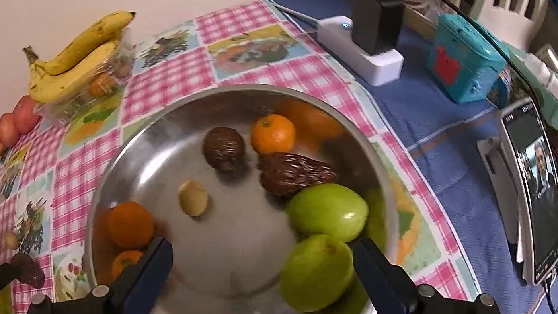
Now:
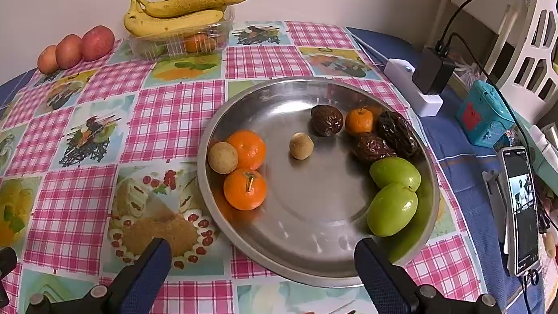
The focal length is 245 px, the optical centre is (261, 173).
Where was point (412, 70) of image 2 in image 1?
[350, 26]
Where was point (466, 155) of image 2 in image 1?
[449, 128]
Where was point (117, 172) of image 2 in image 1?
[52, 262]
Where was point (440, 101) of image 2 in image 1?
[398, 57]
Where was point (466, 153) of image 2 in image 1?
[449, 123]
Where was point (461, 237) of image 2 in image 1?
[450, 263]
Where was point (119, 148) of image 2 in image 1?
[49, 235]
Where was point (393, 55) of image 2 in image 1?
[327, 13]
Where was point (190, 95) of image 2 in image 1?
[91, 158]
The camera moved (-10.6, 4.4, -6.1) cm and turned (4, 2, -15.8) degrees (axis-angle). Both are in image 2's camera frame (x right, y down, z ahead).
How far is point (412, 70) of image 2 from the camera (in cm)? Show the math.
In image 1: (350, 26)
Lens distortion: too large to triangulate
Depth by eye ≈ 32.8 cm
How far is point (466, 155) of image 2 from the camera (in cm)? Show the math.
In image 1: (449, 128)
Lens distortion: too large to triangulate
Depth by eye ≈ 25.8 cm
